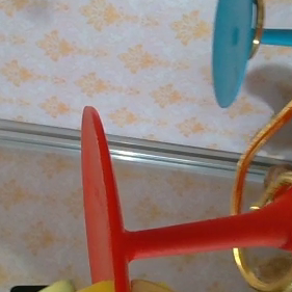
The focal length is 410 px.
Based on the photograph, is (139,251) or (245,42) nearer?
(139,251)

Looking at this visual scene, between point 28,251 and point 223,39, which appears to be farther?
point 28,251

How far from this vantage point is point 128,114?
2.366 ft

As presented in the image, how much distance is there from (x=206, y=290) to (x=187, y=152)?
255mm

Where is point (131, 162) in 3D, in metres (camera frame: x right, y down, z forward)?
(-0.029, 0.032, 0.786)

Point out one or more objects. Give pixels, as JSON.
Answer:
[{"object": "gold ring", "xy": [281, 238]}]

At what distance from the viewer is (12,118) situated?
0.743 metres

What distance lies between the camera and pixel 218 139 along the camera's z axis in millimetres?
775

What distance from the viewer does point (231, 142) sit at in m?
0.779

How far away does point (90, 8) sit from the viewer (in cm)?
53.5

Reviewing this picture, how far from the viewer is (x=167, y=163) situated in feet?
2.587

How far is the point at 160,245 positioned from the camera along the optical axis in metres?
0.107

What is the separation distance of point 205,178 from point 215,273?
0.610ft

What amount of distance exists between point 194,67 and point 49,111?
272 mm

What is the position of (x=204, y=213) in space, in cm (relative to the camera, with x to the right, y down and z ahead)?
(10.7, 12.5, 75.7)

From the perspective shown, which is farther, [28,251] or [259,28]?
[28,251]

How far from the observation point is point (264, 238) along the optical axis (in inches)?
4.43

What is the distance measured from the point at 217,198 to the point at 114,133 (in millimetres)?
232
